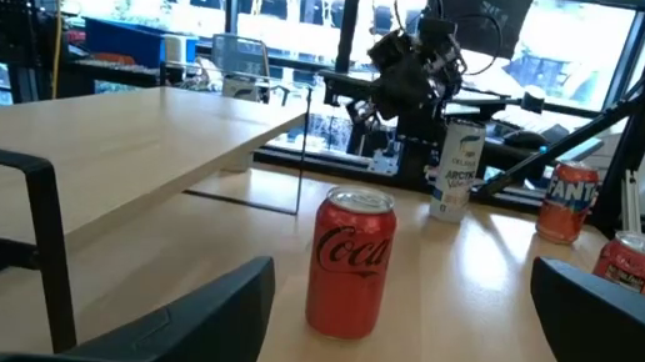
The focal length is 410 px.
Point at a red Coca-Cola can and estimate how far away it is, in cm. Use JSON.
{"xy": [355, 217], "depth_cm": 30.2}
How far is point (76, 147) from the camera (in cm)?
26.3
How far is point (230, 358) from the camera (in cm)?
8.3
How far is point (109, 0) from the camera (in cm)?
293.4
